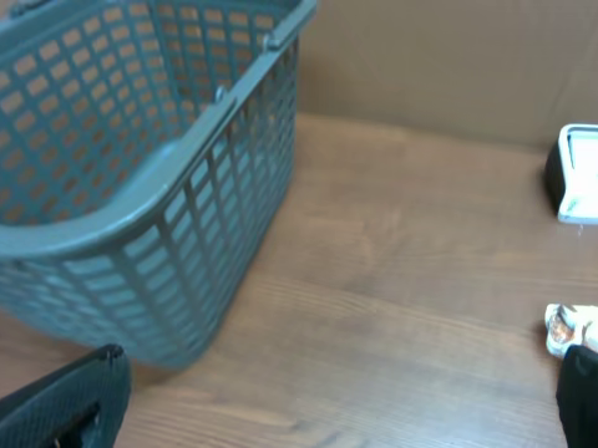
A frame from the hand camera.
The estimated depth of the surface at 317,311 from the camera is 49.1 cm.
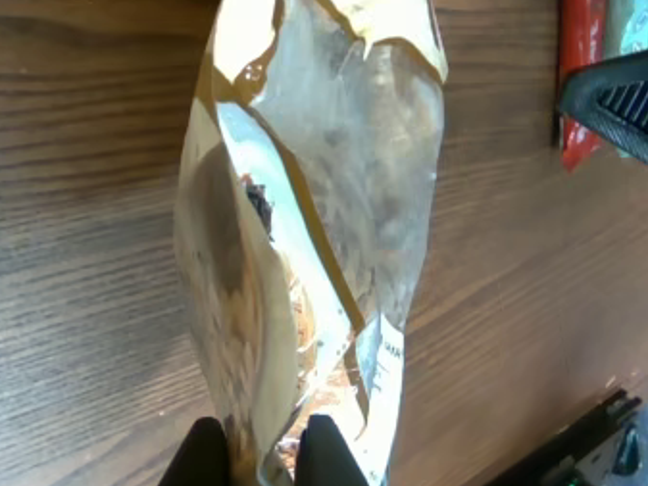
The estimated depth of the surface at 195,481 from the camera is 7.3 cm.
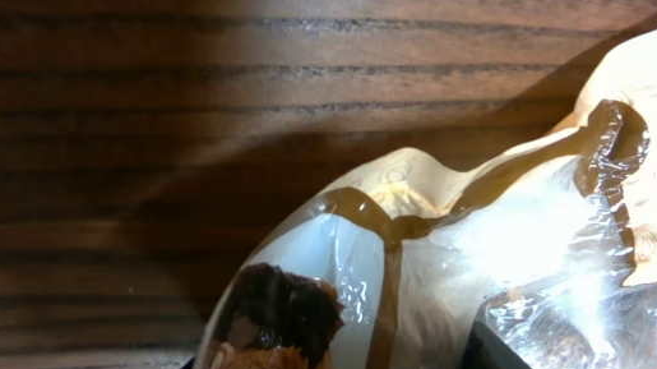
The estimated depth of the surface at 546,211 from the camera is 8.3 cm.
